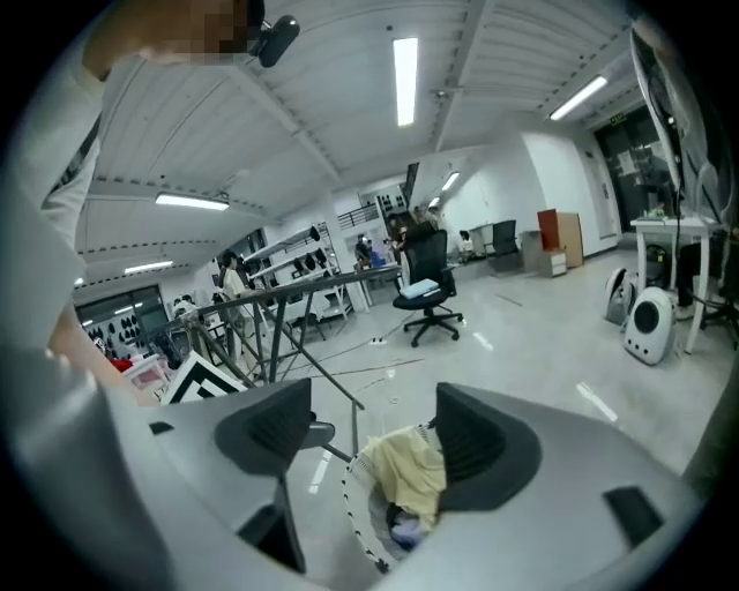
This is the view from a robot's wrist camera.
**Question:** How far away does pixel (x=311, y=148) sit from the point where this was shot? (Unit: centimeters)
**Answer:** 192.2 centimeters.

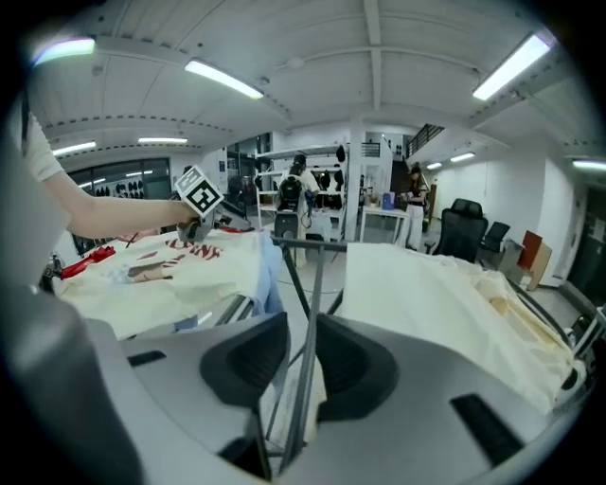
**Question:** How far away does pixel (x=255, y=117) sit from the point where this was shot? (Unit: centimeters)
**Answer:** 267.8 centimeters.

